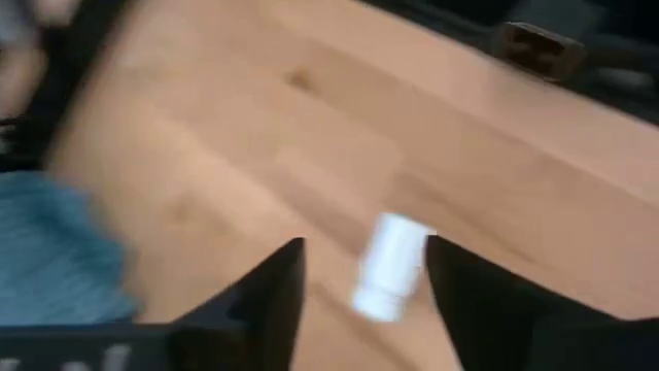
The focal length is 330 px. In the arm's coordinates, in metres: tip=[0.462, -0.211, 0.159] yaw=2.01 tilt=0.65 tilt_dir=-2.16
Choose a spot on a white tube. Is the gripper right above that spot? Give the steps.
White tube: at (391, 265)
Going straight down, the gripper lands at: (423, 250)
Error right in the picture ≈ -0.020 m
Error up in the picture ≈ -0.010 m
Picture right, in the arm's axes = (cos(yaw), sin(yaw)) = (cos(2.01), sin(2.01)) = (-0.425, 0.905)
Picture up, in the arm's axes = (-sin(yaw), cos(yaw)) = (-0.905, -0.425)
Move = error right × picture right + error up × picture up = -0.020 × (-0.425, 0.905) + (-0.010) × (-0.905, -0.425) = (0.018, -0.014) m
Goal = tip + move = (0.462, -0.211) + (0.018, -0.014) = (0.480, -0.225) m
Distance to move = √(0.018² + (-0.014)²) = 0.023 m
Lined up (within 0.02 m)? 0.023 ≥ 0.02, so no
